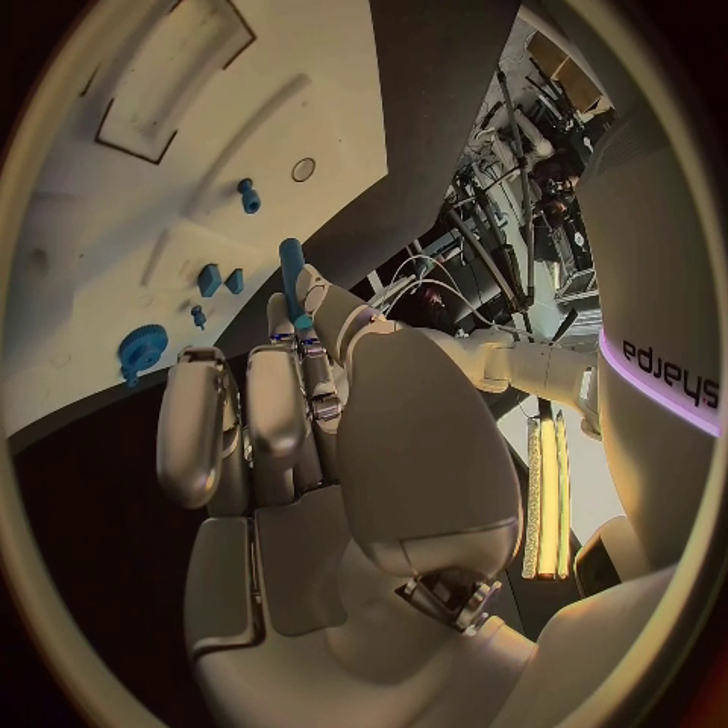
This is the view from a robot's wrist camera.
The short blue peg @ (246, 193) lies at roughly 0.114 m from the camera.
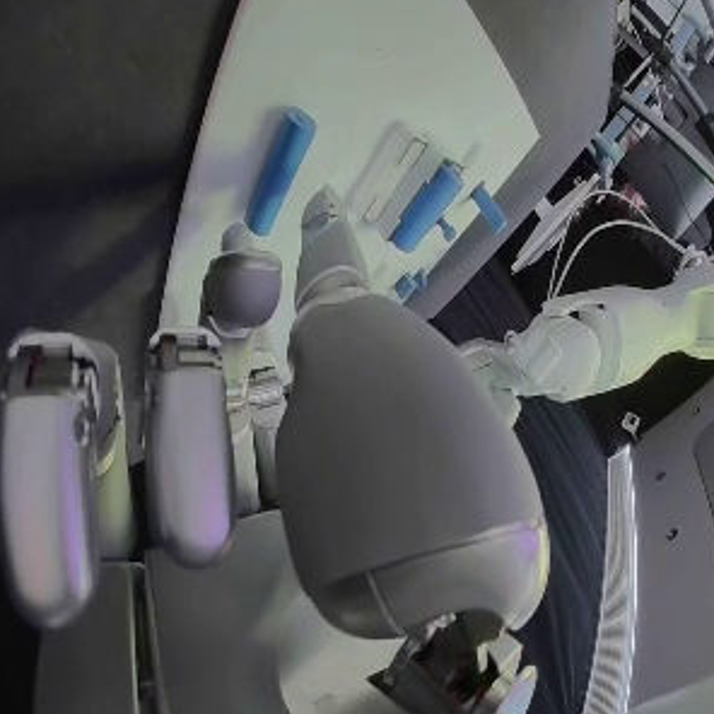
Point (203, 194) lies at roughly 0.122 m from the camera.
